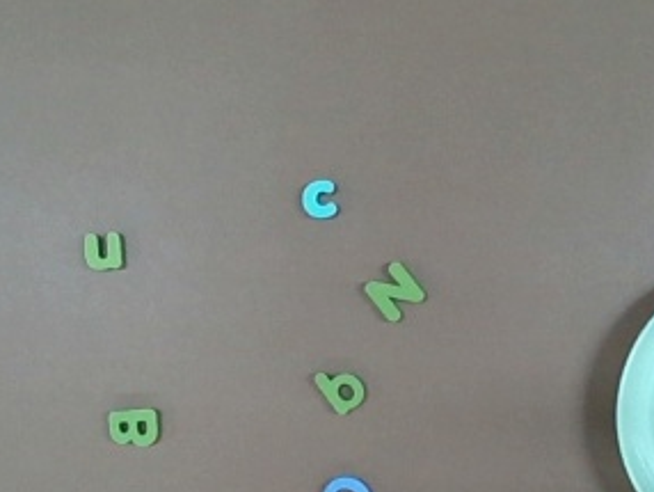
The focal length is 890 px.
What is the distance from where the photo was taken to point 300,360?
58.9 centimetres

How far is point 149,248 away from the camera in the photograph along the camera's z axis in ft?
1.947

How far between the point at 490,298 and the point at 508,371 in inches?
2.01

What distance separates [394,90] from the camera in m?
0.605

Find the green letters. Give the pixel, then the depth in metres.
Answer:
(392,289), 0.590 metres

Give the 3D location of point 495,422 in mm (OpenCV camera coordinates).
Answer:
(114, 120, 588)

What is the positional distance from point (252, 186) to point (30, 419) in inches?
8.39

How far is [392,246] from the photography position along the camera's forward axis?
1.957 feet

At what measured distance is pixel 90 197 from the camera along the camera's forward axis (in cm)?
59.5

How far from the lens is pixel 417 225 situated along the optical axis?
598mm

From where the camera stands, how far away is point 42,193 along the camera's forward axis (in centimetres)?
59.5

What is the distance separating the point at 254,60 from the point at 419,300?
19.2cm

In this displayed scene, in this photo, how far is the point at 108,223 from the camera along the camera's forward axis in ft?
1.950

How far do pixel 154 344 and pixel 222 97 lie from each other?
169 mm

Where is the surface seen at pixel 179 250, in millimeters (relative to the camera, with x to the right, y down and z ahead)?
(-97, 4, 594)
